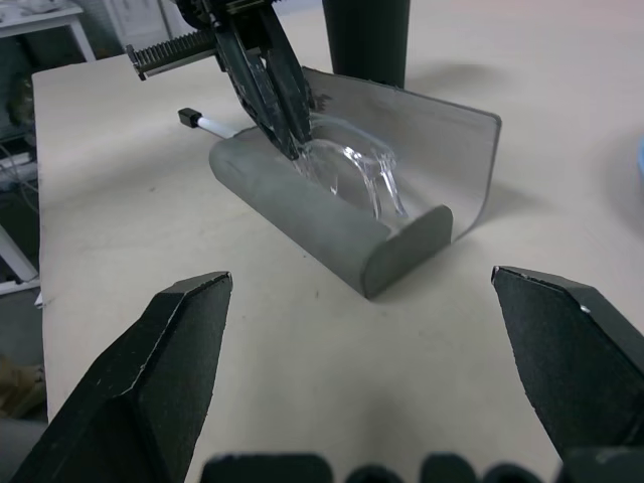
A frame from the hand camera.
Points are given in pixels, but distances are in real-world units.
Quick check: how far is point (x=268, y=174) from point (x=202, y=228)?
Approx. 48mm

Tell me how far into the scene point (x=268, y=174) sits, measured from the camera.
Approx. 209mm

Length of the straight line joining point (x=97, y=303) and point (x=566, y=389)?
Approx. 188mm

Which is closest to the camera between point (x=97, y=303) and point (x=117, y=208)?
Point (x=97, y=303)

